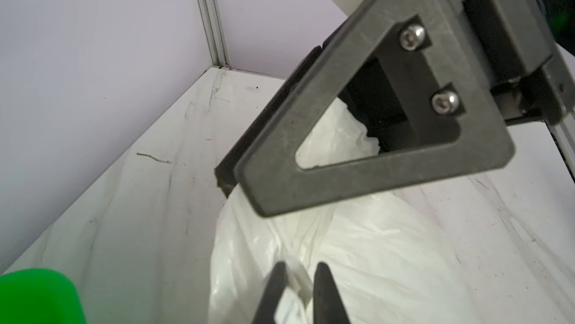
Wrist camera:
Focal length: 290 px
Figure out if the end effector must move up or down in its own image frame to point at the green basket at <28, 301>.
=> down
Operator check: the green basket at <28, 301> left or right of TCP?
=> left
Determine the axial distance between the fingertips and the green basket at <28, 301>. I need it in cm.
=> 10.1
